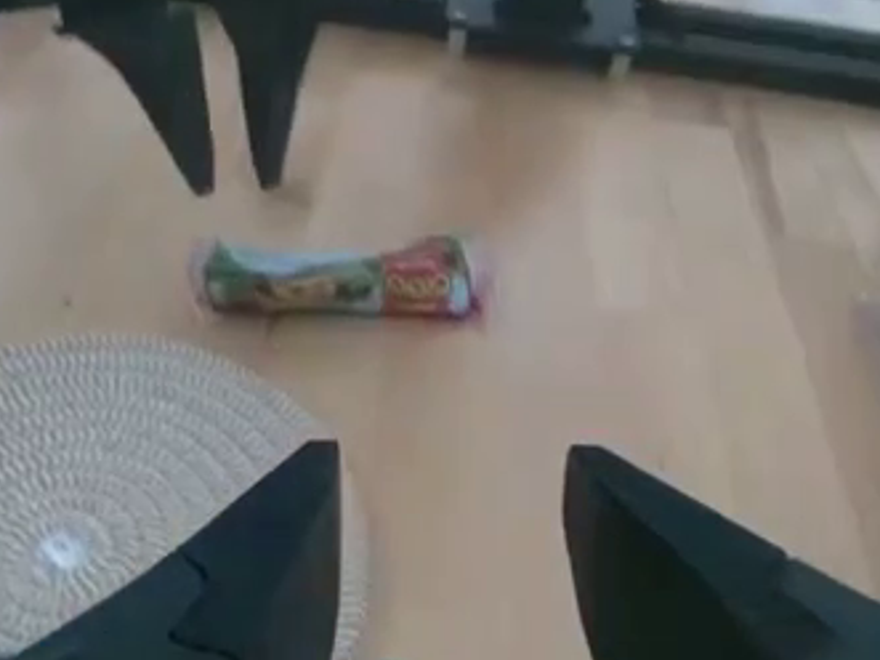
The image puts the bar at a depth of 368 mm.
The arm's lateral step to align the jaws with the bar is 29 mm to the left.
